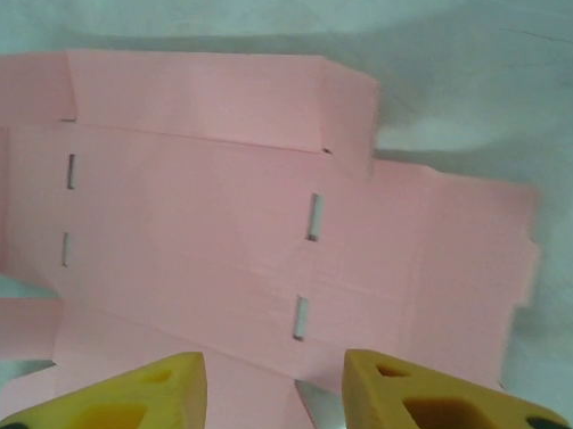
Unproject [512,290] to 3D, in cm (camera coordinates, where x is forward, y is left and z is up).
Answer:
(16.7, -8.2, -2.8)

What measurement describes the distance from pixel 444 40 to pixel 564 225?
80 millimetres

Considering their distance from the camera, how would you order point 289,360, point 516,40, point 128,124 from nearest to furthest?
1. point 516,40
2. point 289,360
3. point 128,124

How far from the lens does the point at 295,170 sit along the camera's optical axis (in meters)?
0.20

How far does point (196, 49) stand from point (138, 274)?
118 mm

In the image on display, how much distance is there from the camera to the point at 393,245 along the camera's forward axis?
0.597 ft

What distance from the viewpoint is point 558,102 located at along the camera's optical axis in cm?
15.8

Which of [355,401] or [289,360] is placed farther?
[289,360]

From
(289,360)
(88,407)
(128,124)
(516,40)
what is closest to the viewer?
(88,407)

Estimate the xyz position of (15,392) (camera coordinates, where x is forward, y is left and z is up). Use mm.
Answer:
(274, 171, -112)

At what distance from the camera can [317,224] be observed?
0.19m

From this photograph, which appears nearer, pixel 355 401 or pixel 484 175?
pixel 355 401

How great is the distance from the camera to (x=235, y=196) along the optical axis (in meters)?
0.21

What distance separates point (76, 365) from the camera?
25.4cm

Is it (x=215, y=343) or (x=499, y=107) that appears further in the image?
(x=215, y=343)

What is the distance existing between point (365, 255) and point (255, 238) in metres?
0.05

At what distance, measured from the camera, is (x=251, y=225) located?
20.6cm

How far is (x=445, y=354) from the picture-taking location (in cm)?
17.7

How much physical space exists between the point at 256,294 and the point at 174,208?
60 mm

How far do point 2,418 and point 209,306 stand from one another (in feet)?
0.60

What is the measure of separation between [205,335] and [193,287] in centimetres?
2.4

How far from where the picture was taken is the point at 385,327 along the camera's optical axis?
0.18 meters

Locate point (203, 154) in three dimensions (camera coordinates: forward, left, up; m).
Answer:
(0.213, 0.040, 0.029)
